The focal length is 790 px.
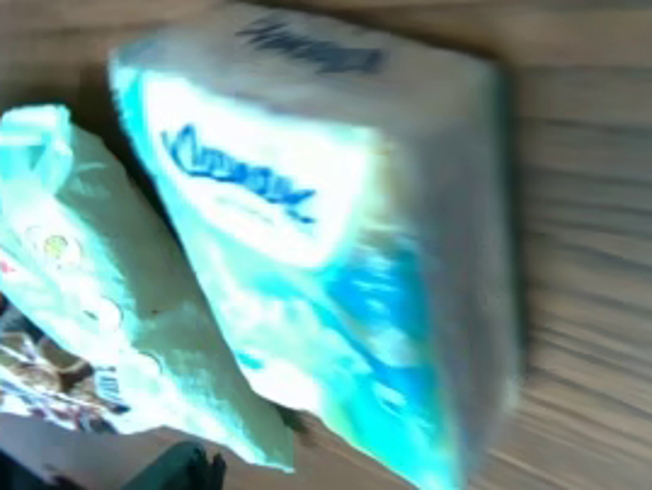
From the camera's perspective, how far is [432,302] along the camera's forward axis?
10.6 cm

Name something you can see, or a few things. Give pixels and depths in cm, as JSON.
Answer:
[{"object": "tissue pack", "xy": [338, 241], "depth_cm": 10.2}]

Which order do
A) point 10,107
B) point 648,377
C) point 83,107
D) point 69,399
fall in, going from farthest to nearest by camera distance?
point 69,399, point 10,107, point 83,107, point 648,377

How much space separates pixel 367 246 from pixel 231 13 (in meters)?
0.048

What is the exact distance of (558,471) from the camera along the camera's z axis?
0.160 m

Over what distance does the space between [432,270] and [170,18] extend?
74 millimetres

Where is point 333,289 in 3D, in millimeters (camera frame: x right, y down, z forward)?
(1, 6, 110)

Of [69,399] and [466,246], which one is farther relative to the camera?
[69,399]

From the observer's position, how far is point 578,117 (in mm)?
98

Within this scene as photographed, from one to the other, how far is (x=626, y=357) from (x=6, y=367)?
8.77 inches

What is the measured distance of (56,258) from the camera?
18.9cm

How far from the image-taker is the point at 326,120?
0.096m

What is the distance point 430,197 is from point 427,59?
0.020 m

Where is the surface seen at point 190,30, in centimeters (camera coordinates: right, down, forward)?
(-2.0, -3.2, 12.2)

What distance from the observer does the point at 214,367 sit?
214mm

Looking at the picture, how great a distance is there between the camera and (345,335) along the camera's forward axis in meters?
0.117

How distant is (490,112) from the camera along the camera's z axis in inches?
4.05

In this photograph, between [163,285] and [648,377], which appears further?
[163,285]
